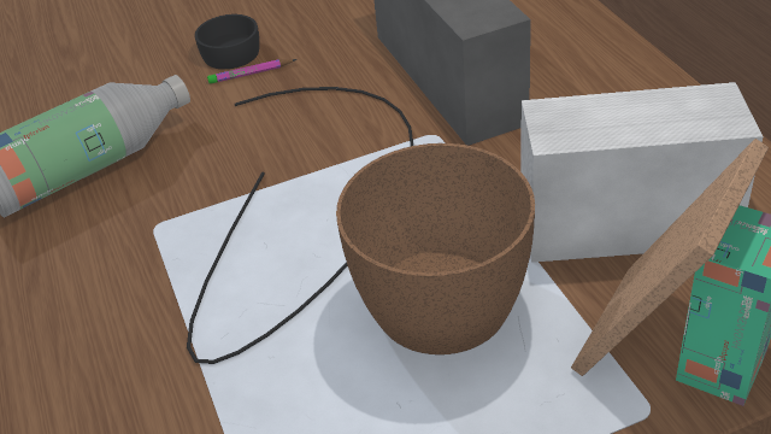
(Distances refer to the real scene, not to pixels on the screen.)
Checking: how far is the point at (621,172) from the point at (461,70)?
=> roughly 19.2 cm
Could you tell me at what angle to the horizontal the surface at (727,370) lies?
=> roughly 90°
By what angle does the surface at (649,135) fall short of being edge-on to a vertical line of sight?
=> roughly 90°
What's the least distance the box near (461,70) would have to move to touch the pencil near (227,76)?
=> roughly 9.3 cm
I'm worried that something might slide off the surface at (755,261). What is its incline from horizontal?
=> roughly 0°
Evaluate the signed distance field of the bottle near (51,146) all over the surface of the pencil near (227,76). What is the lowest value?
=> roughly 5.3 cm
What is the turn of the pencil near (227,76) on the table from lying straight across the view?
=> roughly 16°
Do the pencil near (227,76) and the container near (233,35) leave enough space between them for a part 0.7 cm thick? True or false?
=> true
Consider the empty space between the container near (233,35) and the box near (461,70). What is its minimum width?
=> roughly 12.6 cm
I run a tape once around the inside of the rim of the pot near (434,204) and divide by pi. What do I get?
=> roughly 13.5 cm
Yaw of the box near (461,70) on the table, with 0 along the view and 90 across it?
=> roughly 18°
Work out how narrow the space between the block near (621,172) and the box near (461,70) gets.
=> roughly 9.6 cm
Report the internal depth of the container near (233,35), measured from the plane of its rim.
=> roughly 2.2 cm
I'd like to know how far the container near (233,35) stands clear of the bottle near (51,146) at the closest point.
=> roughly 7.4 cm
